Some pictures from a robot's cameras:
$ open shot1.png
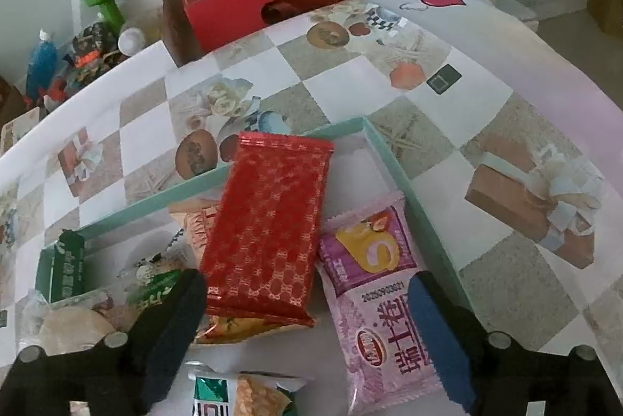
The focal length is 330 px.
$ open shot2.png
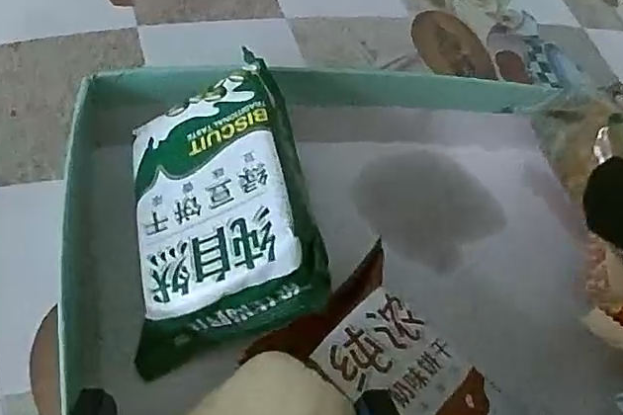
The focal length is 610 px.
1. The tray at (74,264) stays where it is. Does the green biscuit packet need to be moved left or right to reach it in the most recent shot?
Left
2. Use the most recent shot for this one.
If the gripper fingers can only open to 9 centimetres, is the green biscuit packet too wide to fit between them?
No
